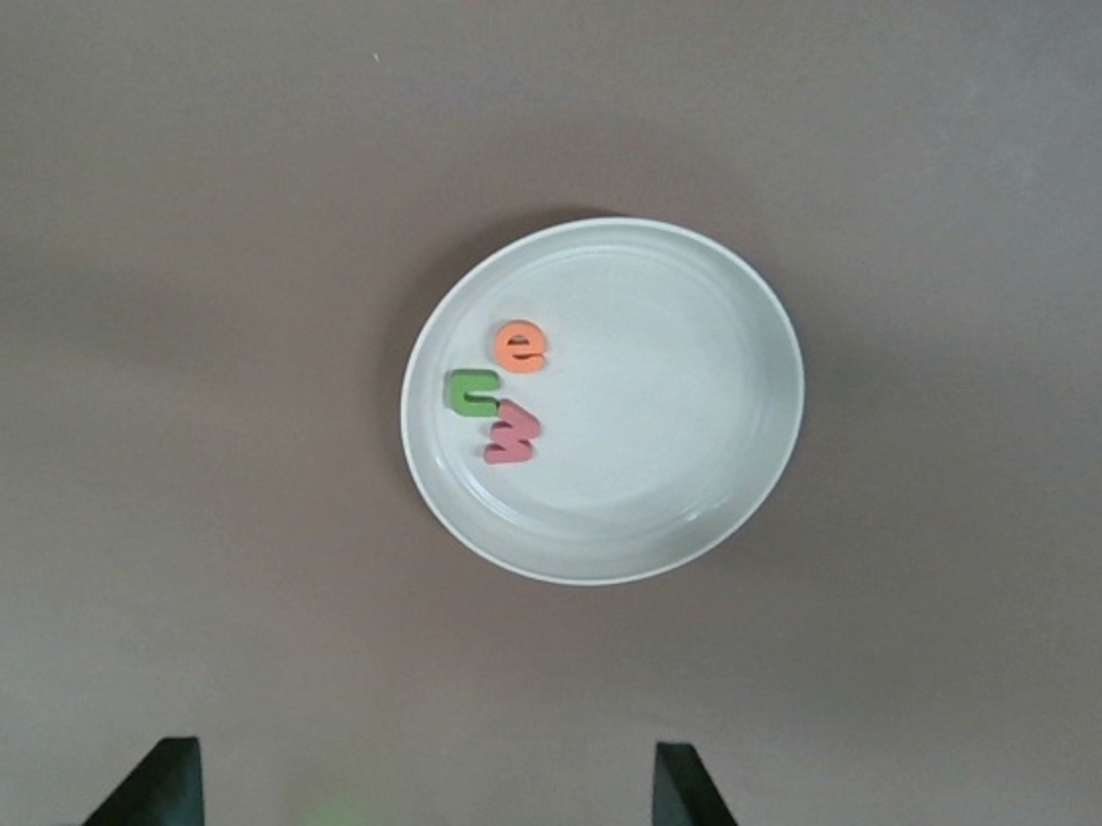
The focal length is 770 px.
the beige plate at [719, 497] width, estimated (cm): 20
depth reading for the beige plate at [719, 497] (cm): 41
